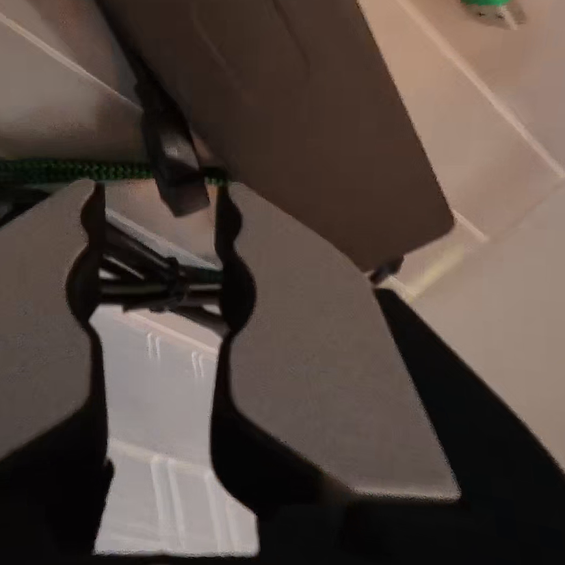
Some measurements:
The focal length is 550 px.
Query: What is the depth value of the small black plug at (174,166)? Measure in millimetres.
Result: The small black plug at (174,166) sits about 145 mm away.
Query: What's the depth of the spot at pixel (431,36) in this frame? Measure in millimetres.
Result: That's 169 mm.
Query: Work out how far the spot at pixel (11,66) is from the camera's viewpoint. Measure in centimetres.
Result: Close to 13.1 cm.
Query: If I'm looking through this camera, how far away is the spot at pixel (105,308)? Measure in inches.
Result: Depth: 7.9 in.
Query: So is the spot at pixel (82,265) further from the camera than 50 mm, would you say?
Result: yep
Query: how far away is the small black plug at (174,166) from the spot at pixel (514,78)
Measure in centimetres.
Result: About 11.6 cm, straight-line.
